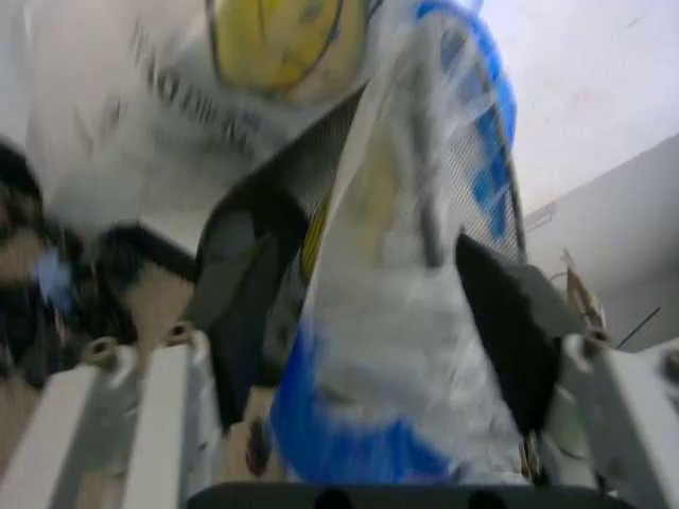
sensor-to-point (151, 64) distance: 0.204 m
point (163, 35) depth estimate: 0.203 m
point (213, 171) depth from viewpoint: 0.344 m
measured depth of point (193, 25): 0.203 m
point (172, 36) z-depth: 0.203 m
